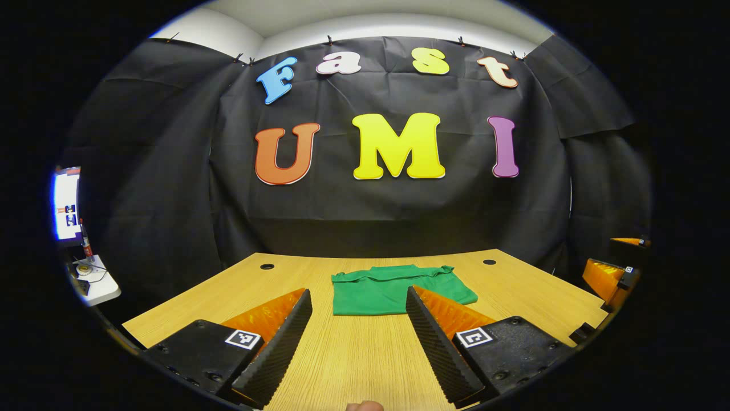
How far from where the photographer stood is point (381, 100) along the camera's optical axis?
0.593 metres

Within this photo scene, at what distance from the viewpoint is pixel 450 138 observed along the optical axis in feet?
1.883

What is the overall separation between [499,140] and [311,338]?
2.920 feet

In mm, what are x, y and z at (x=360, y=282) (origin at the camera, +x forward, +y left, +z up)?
(478, 10, -234)

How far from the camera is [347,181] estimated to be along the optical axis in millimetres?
646

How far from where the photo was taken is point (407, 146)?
605mm

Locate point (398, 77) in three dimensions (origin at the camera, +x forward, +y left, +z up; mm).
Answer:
(571, -148, 626)

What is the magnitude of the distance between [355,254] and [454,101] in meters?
0.801

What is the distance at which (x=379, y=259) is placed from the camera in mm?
648

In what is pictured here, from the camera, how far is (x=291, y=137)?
64.8cm

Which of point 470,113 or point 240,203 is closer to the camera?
point 470,113

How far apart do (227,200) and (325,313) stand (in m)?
0.667

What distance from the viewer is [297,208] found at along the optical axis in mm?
650

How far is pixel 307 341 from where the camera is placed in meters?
0.241

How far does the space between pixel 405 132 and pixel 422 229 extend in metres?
0.407

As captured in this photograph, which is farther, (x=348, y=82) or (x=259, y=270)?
(x=348, y=82)
